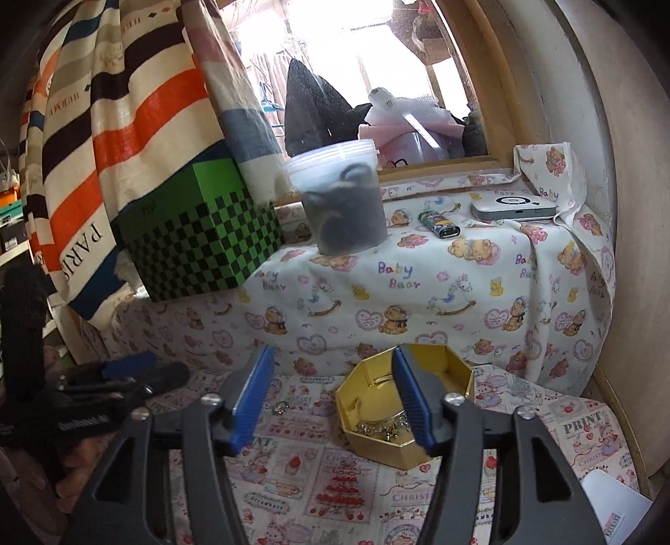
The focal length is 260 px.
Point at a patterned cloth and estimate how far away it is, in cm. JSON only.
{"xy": [284, 477], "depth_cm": 17.6}
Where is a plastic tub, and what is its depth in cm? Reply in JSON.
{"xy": [336, 180], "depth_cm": 21.1}
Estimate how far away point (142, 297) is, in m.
0.339
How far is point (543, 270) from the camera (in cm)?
17.0
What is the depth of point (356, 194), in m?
0.220
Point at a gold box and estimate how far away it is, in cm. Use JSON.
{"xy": [371, 373], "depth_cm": 25.9}
